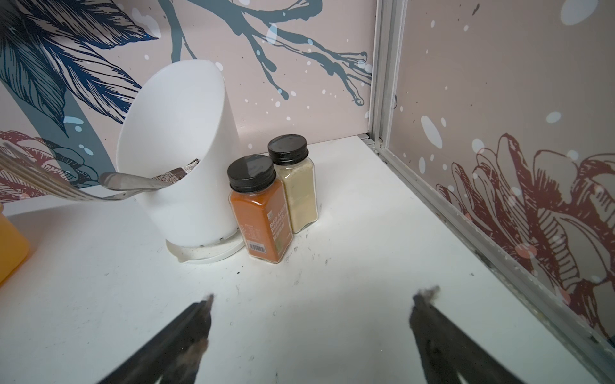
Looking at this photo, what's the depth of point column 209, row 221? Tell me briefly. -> Depth: 9.3 inches.
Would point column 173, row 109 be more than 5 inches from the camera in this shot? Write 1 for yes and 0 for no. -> 1
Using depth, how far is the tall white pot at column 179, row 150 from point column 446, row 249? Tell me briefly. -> 13.3 inches or so.
